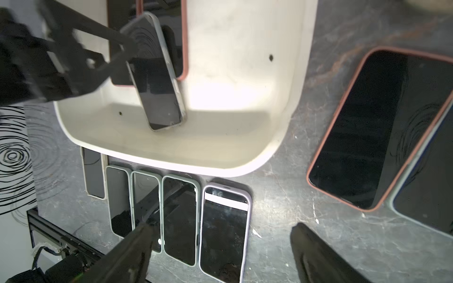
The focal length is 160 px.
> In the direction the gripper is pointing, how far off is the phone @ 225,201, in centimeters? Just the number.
11.7
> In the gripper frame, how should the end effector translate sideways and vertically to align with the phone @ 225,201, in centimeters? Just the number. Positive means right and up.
0.4, -10.0
